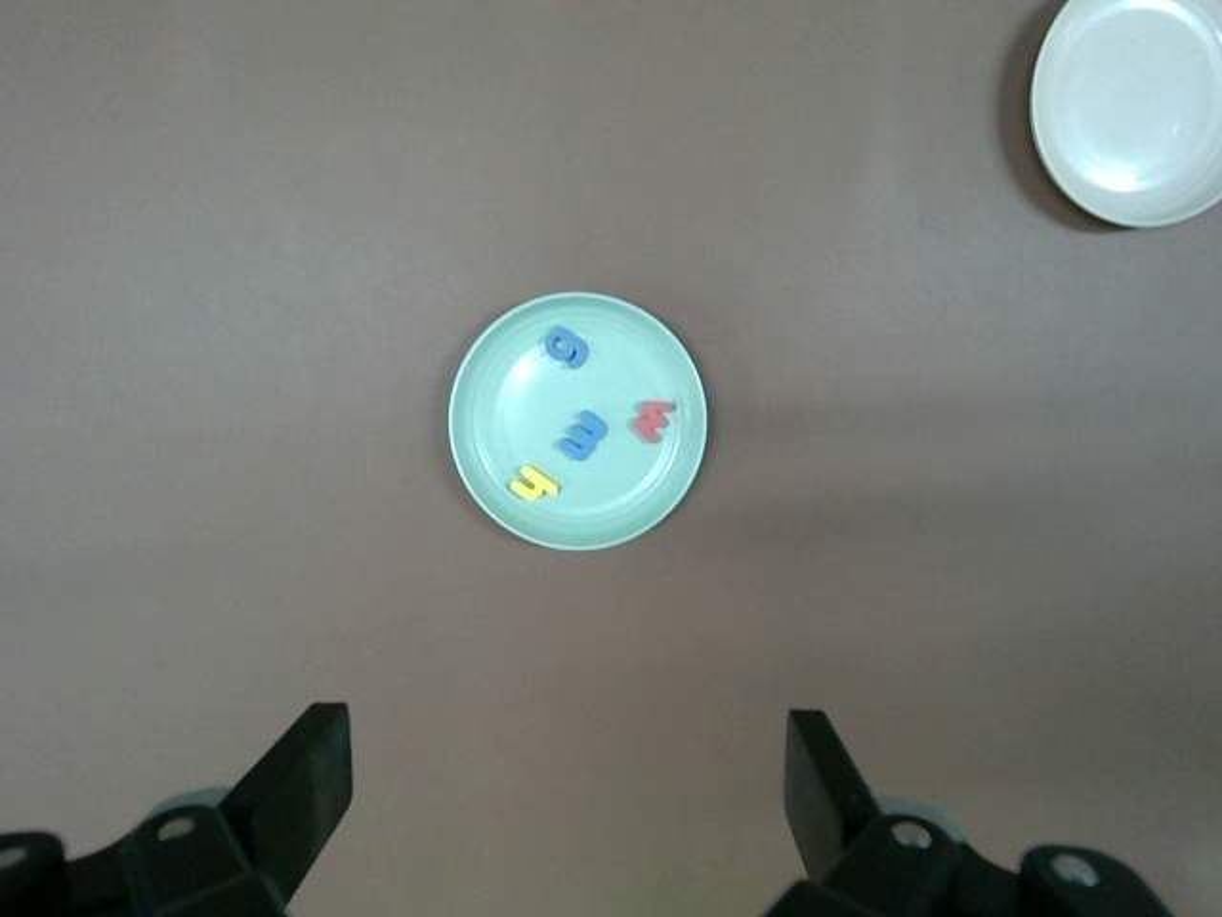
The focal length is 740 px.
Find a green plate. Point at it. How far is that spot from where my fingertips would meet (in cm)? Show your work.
Where the fingertips would meet: pixel (570, 746), depth ≈ 16.4 cm
Green plate: pixel (579, 411), depth ≈ 59.3 cm
Forward = object depth − fingertip depth = 59.3 − 16.4 = 42.9 cm
Right of the fingertips ≈ -2.0 cm
Down from the fingertips ≈ -10.6 cm
Total distance = √(forward² + right² + down²) = √(42.9² + (-2.0)² + (-10.6)²) = 44.2 cm
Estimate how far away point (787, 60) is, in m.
0.569
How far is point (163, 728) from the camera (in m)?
0.615
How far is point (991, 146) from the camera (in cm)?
59.0
